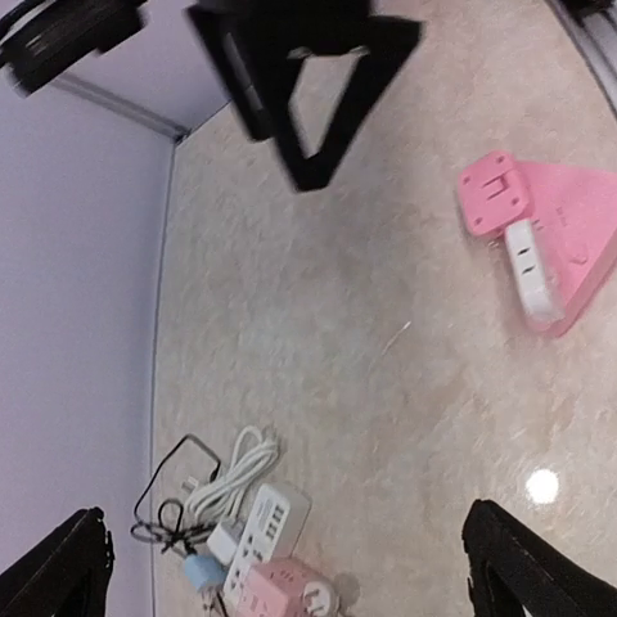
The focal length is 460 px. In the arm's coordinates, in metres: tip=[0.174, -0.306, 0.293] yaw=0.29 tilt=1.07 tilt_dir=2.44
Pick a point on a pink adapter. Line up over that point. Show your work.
Pink adapter: at (567, 219)
Where the gripper would land: (554, 470)
Offset right in the picture ≈ 0.053 m
Offset up in the picture ≈ 0.171 m
Picture right, in the arm's axes = (cos(yaw), sin(yaw)) = (cos(0.29), sin(0.29)) = (0.958, 0.286)
Picture up, in the arm's axes = (-sin(yaw), cos(yaw)) = (-0.286, 0.958)
Move = offset right × picture right + offset up × picture up = 0.053 × (0.958, 0.286) + 0.171 × (-0.286, 0.958) = (0.002, 0.179) m
Target = tip + move = (0.174, -0.306) + (0.002, 0.179) = (0.176, -0.127) m
Length of the move = √(0.002² + 0.179²) = 0.179 m
Lined up before moving (within 0.02 m)? 0.179 ≥ 0.02, so no
